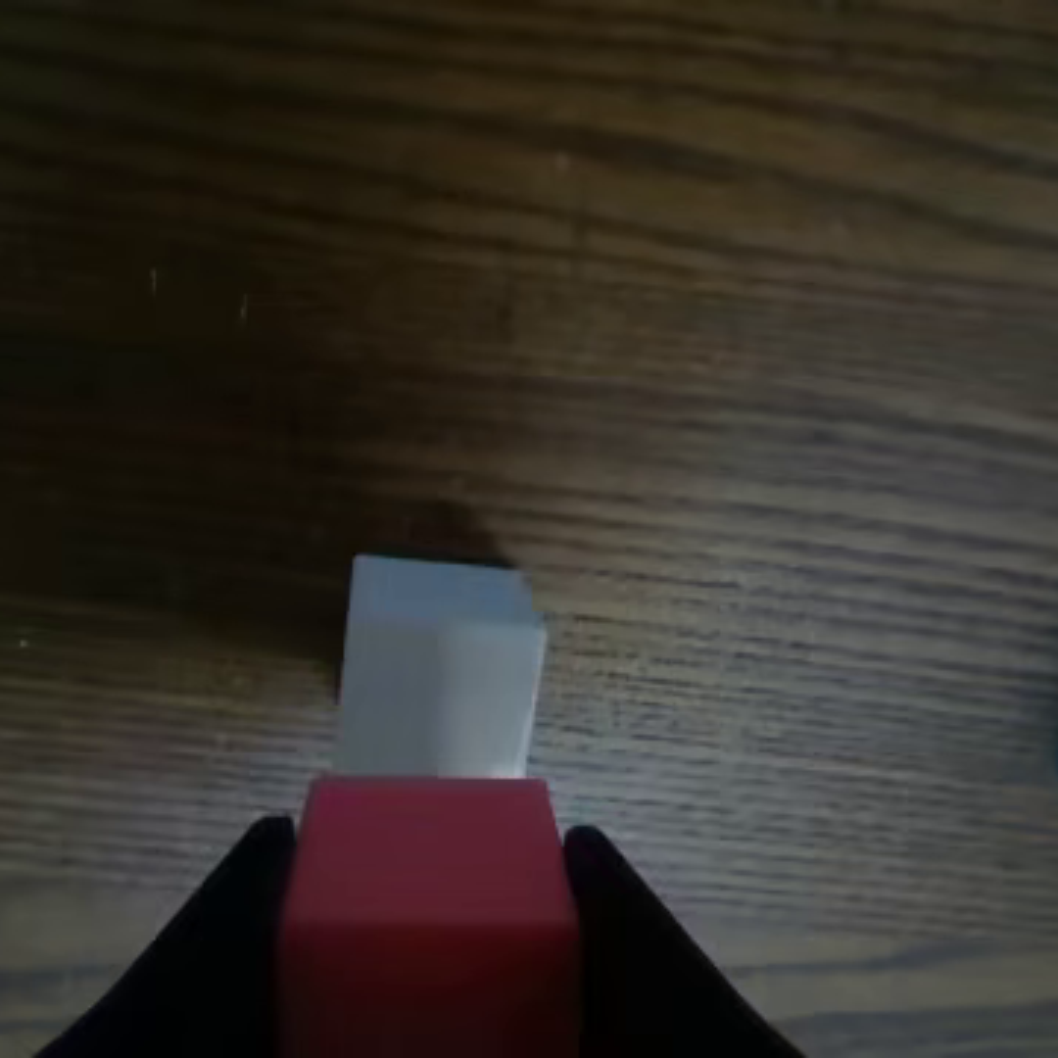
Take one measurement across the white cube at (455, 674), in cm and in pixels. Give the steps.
True size ≈ 2.5 cm
Edges: (345, 663), (538, 683)
Size in the image = sqrt((538 - 345)^2 + (683 - 663)^2) = 194 px
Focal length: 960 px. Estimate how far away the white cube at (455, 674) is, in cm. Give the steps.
Distance = focal length * true size / size in the image = 960 * 2.5 / 194 = 12.4 cm
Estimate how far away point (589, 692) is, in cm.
15.3
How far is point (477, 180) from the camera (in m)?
0.134
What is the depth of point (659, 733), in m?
0.156
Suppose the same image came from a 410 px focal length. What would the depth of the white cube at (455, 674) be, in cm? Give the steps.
Distance = focal length * true size / size in the image = 410 * 2.5 / 194 = 5.3 cm
